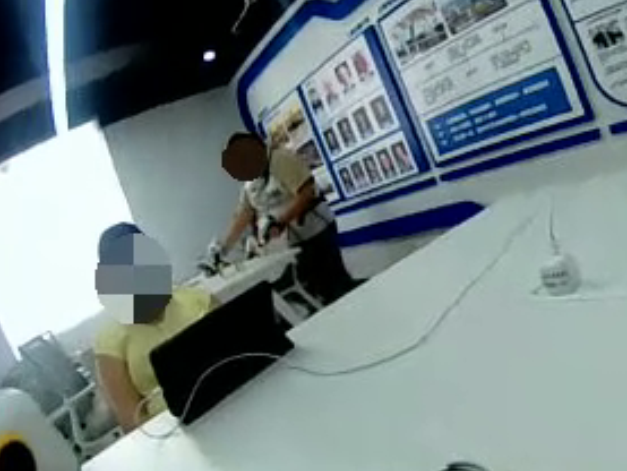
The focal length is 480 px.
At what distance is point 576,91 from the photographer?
2.001 metres

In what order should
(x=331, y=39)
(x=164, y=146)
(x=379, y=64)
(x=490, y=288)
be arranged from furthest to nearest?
1. (x=164, y=146)
2. (x=331, y=39)
3. (x=379, y=64)
4. (x=490, y=288)

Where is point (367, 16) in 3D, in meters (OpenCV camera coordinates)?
(0.286, -1.479, 2.998)

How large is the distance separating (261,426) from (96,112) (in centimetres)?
466.1

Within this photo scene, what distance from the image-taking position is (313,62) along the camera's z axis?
12.112 ft

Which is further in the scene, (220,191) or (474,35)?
(220,191)

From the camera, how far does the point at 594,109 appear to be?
77.21 inches

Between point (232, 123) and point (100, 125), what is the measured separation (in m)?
1.469

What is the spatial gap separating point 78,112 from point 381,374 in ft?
15.506

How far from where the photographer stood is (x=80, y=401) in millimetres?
1971

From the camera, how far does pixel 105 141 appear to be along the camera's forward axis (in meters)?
4.408

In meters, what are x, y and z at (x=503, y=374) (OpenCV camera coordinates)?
(0.162, 0.124, 0.380)

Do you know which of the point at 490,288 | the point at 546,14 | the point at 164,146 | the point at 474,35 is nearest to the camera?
the point at 490,288

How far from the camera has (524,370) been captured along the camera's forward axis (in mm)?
368

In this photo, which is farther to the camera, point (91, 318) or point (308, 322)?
point (91, 318)

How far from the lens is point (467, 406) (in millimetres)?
361

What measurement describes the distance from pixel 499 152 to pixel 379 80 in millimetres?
1039

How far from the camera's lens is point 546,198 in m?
0.989

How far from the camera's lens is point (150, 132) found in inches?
184.47

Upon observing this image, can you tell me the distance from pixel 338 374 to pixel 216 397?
22.7 centimetres

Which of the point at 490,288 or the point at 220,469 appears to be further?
the point at 490,288

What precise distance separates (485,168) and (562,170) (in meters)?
0.535

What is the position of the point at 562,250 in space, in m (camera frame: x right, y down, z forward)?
(0.350, 0.020, 0.608)
